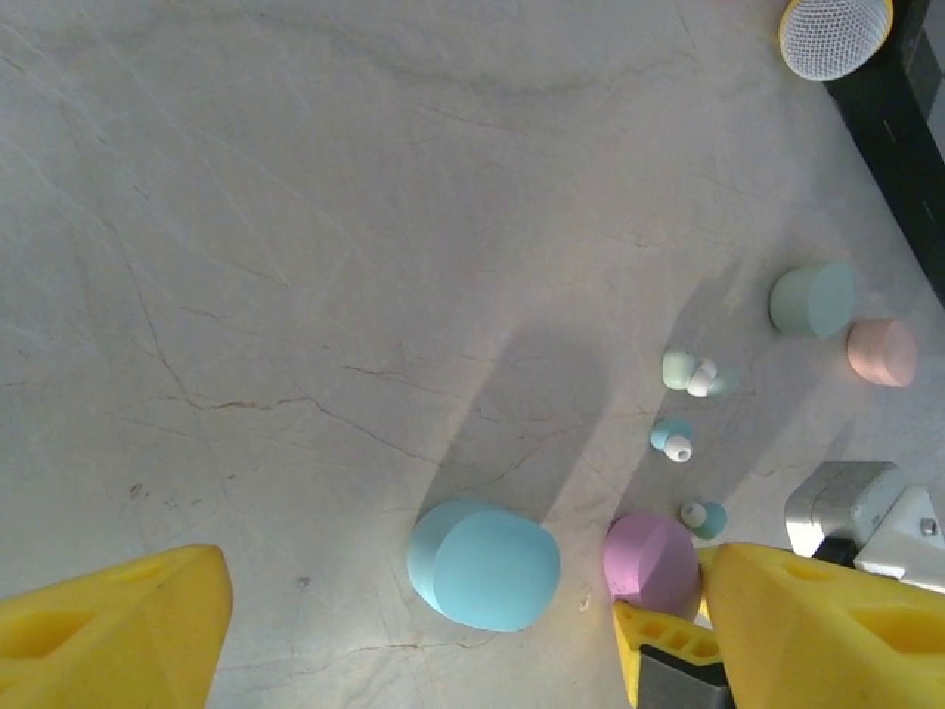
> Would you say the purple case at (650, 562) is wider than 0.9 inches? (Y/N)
Y
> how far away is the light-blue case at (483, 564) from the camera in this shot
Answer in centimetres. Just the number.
19.8
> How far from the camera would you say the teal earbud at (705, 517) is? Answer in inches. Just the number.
11.6
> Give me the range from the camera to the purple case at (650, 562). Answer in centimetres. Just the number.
25.1
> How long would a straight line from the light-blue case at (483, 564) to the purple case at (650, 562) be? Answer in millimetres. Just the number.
93
